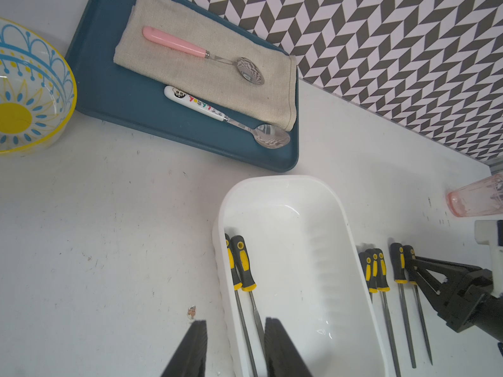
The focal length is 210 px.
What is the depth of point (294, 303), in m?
0.283
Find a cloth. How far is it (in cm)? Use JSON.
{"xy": [211, 80], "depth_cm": 32.0}
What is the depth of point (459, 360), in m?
0.370
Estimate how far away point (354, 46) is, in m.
0.375
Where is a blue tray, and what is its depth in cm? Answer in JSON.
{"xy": [124, 98], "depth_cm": 27.8}
